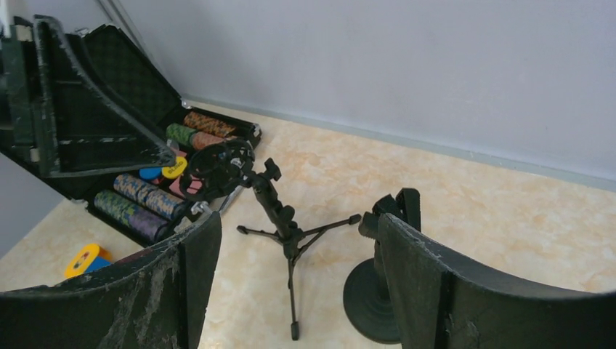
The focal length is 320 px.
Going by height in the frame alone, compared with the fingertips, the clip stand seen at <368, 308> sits lower.
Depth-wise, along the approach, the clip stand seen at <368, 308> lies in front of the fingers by 4.9 cm.
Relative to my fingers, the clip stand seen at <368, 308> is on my right.
